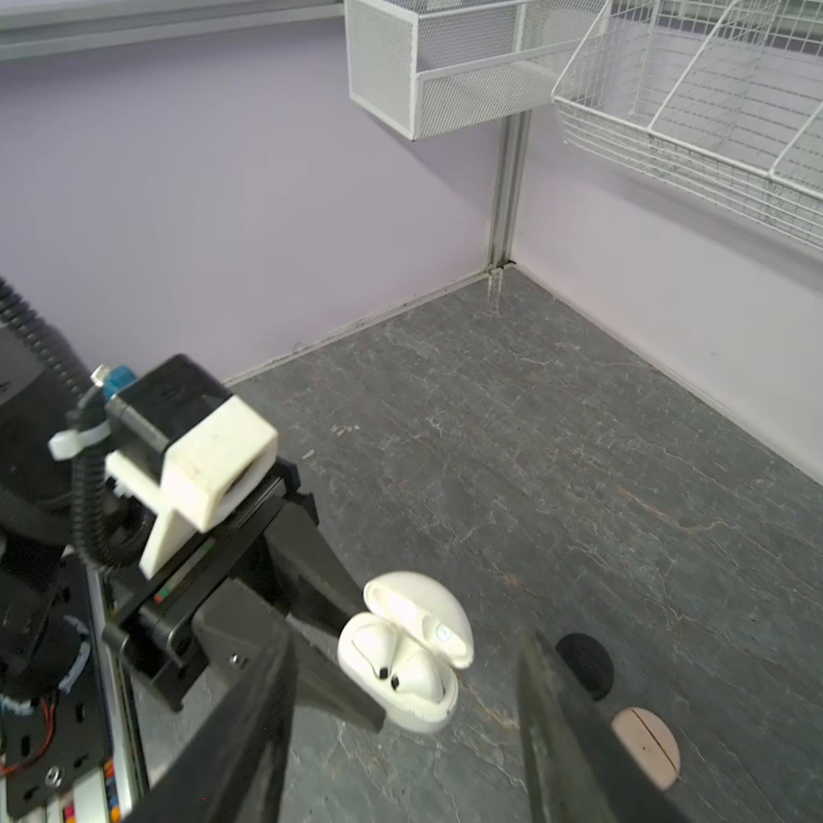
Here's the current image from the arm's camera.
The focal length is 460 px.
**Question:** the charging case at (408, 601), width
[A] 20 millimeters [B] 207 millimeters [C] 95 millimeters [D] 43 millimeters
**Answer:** [D] 43 millimeters

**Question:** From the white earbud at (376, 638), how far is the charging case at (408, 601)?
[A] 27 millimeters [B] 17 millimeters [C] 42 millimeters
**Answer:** [B] 17 millimeters

